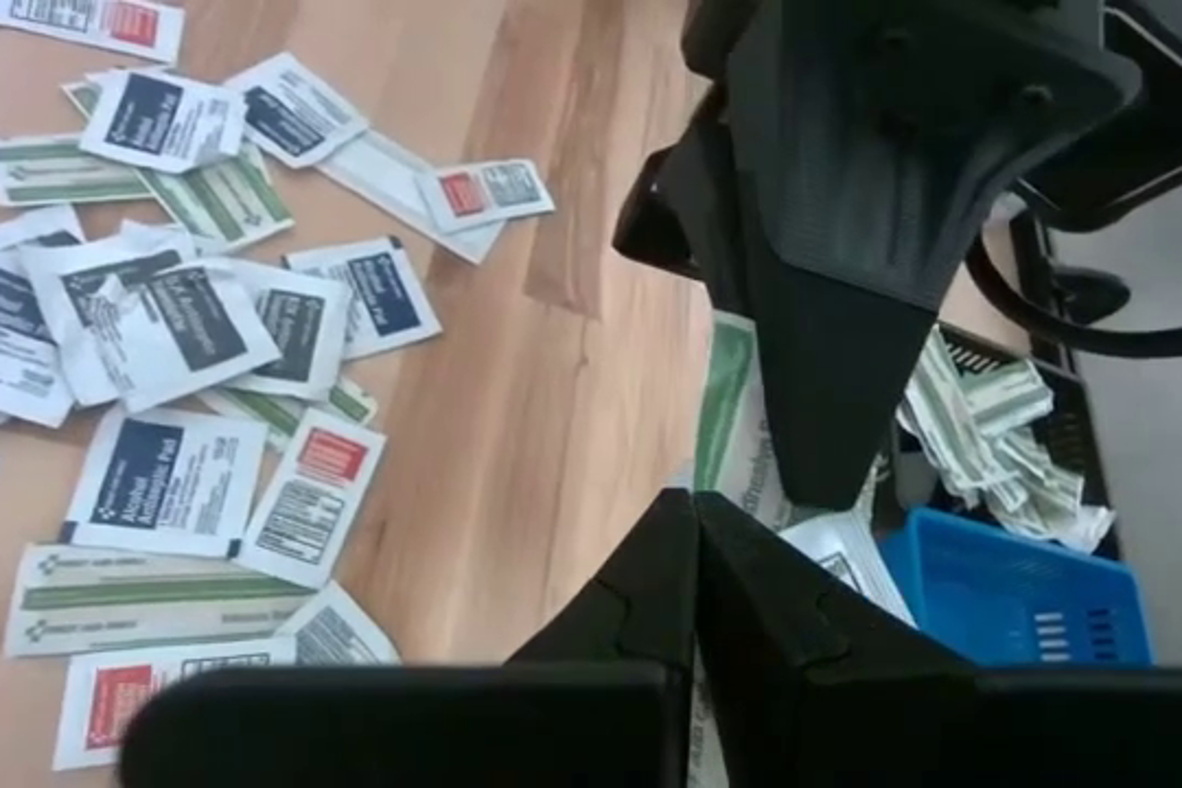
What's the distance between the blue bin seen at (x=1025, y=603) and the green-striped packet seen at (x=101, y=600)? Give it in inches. About 16.6in.
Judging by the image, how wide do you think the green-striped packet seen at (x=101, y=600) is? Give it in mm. Best guess: 28mm.
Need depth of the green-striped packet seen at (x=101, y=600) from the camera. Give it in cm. The green-striped packet seen at (x=101, y=600) sits about 22.1cm away.
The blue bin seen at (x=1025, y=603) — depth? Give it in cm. Looks like 38.8cm.
